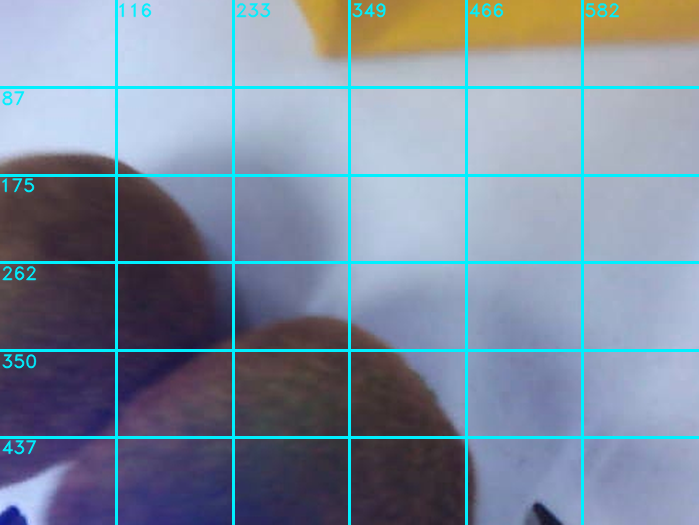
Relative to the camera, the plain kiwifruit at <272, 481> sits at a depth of nine centimetres.
